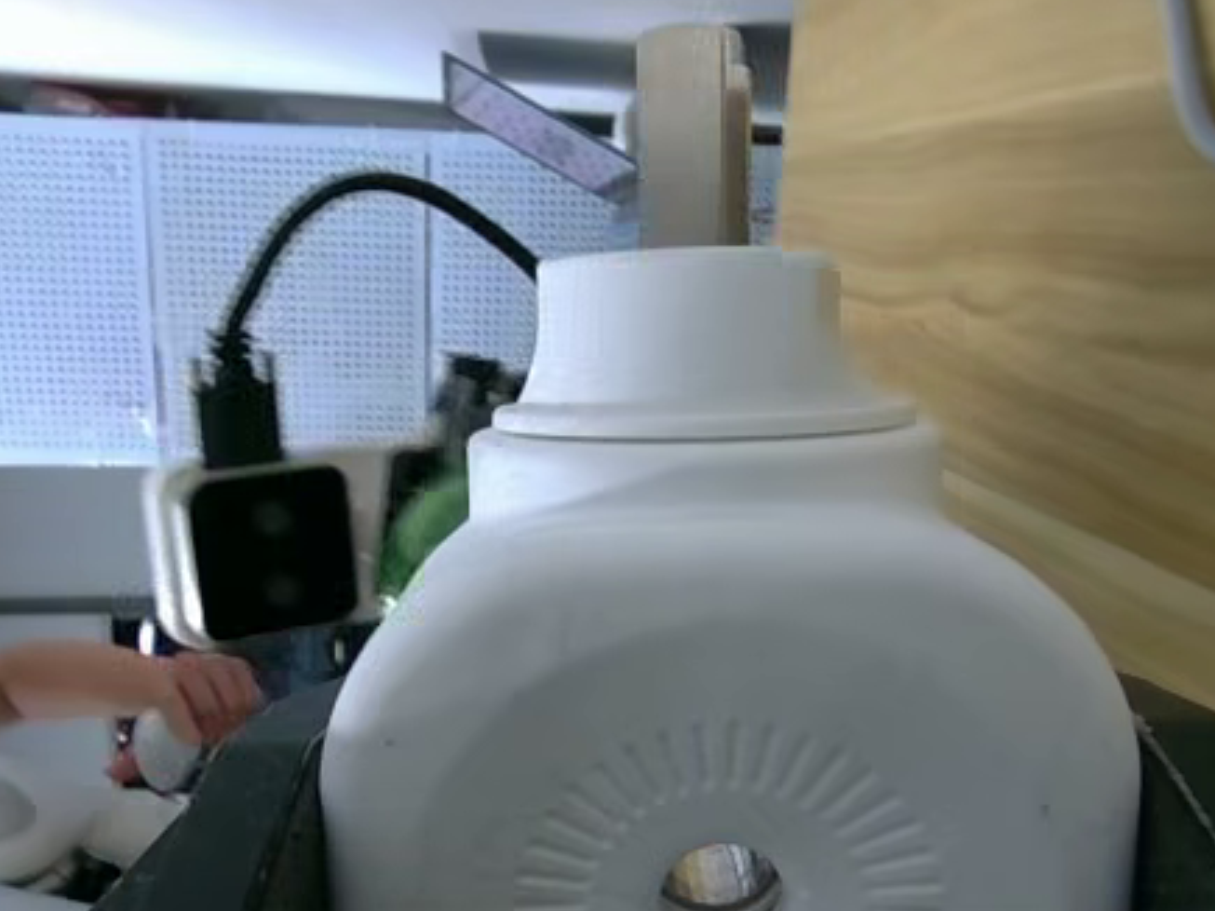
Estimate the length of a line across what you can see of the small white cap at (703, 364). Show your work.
Real span ~ 1.3 cm
Edges: (699, 248), (706, 438)
Span in pixels = sqrt((706 - 699)**2 + (438 - 248)**2) = 190 px
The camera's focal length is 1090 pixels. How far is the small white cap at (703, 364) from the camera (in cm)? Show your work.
Distance = focal length * real span / span in pixels = 1090 * 1.3 / 190 = 7.5 cm
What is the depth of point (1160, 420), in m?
0.327
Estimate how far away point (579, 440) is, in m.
0.075
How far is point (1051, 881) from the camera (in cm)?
7.3
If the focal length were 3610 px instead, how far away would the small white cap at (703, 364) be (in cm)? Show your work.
Distance = focal length * real span / span in pixels = 3610 * 1.3 / 190 = 24.7 cm
